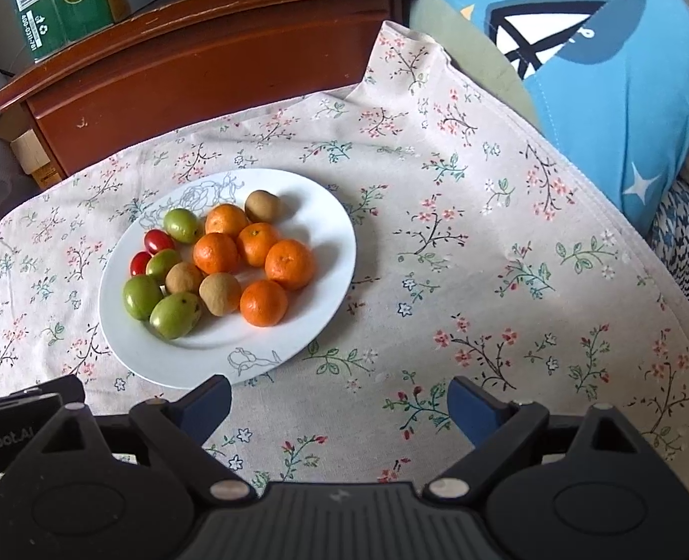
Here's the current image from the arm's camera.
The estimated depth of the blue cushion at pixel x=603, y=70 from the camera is 141 millimeters.
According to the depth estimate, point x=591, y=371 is 200 millimeters from the camera.
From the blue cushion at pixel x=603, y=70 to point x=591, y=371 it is 184 millimeters.
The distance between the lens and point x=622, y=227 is 172 millimeters.
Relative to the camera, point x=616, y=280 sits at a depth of 184 millimeters.
